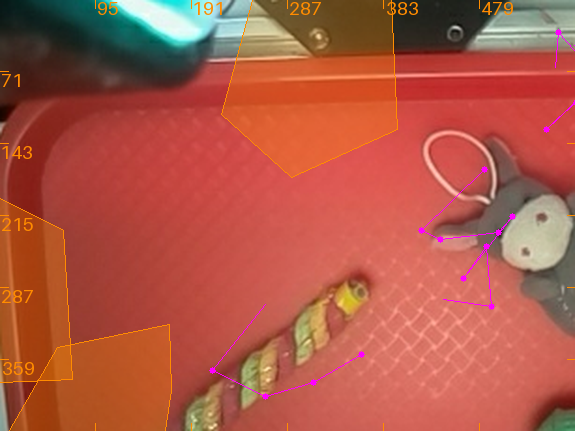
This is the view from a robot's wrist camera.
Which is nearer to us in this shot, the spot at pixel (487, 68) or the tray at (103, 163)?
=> The spot at pixel (487, 68).
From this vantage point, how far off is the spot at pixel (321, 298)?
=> About 10.8 inches.
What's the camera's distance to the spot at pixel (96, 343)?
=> About 12.1 inches.
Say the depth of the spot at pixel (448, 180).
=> About 10.3 inches.
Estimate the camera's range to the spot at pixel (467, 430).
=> About 10.5 inches.
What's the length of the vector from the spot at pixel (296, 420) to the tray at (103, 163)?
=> About 5.7 inches.
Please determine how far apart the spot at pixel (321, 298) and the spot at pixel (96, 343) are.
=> About 4.3 inches.
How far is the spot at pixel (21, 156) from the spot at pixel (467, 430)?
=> About 9.2 inches.
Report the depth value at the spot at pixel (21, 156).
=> About 11.7 inches.
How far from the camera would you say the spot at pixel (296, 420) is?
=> About 11.3 inches.
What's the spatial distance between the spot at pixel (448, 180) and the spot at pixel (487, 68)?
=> About 2.0 inches.
